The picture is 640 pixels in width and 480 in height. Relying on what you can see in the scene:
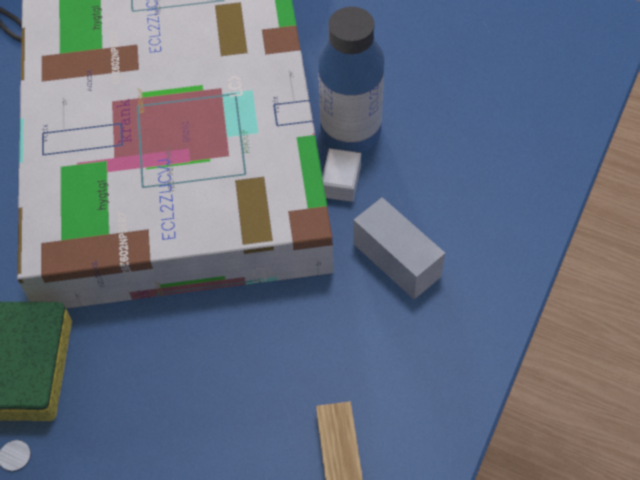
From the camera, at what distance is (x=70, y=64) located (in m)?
0.743

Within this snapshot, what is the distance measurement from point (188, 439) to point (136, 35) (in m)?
0.303

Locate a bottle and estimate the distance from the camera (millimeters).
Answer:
[351, 82], 686 millimeters

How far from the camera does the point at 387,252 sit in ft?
2.219

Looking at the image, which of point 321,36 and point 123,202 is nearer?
point 123,202

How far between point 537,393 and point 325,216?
79.1cm

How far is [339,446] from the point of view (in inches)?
24.58

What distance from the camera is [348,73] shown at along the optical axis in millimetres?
682

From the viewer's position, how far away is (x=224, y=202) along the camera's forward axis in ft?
2.224

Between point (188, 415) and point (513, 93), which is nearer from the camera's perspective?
point (188, 415)

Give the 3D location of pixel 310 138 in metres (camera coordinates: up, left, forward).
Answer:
(0.070, 0.007, 0.704)

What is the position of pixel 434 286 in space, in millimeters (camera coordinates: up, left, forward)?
(-31, -78, 695)

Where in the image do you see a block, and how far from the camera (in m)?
[398,248], 0.675 m

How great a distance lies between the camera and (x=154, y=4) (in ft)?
2.534

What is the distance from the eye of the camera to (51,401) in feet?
2.099

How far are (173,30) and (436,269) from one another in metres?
0.266

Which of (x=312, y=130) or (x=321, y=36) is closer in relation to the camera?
(x=312, y=130)

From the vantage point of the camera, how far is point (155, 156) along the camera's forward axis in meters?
0.699

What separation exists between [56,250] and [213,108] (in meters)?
0.149
